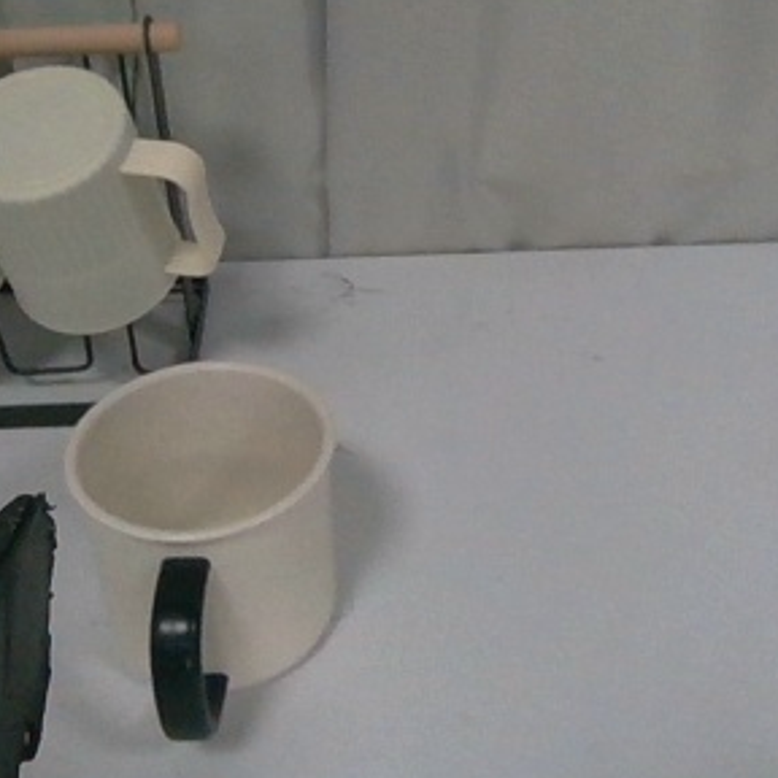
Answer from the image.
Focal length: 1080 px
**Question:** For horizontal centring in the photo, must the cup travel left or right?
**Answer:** Right

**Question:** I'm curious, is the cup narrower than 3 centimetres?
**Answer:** No

